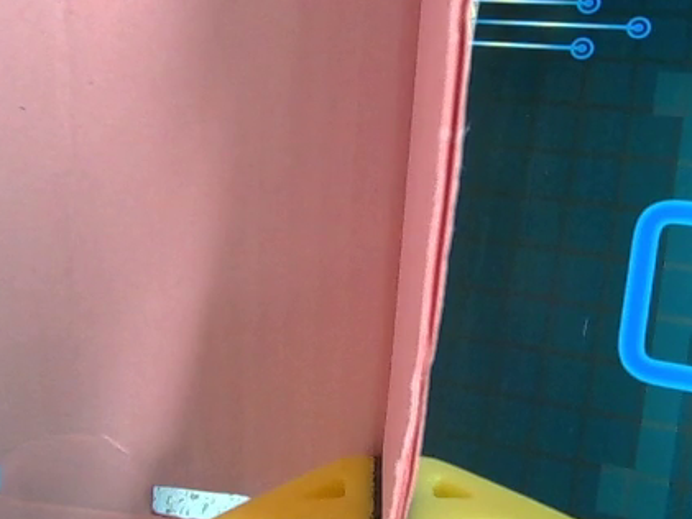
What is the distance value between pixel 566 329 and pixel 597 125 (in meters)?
0.154

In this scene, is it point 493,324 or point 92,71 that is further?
point 493,324

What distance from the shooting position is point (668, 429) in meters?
0.434

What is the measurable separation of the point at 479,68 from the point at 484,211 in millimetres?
116

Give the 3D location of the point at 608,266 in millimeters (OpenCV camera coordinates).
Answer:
(192, 5, 458)

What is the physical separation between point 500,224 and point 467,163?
2.18 inches

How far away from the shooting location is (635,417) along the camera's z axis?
442 mm

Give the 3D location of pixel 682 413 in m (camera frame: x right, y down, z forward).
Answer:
(0.234, 0.107, 0.432)

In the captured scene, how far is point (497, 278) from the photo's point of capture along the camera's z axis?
48.5 centimetres

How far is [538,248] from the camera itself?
477 millimetres

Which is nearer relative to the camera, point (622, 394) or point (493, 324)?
point (622, 394)

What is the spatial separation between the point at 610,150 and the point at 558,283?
0.350 feet

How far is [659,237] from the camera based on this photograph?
1.472ft

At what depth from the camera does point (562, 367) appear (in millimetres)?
462

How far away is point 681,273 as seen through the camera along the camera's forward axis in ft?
1.449

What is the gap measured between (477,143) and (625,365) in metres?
0.200

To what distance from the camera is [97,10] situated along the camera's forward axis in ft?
0.354

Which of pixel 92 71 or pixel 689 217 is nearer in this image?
pixel 92 71

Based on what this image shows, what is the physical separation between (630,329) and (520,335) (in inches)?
3.07

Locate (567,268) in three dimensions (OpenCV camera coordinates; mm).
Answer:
(165, 7, 468)

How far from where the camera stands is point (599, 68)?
47.6 cm
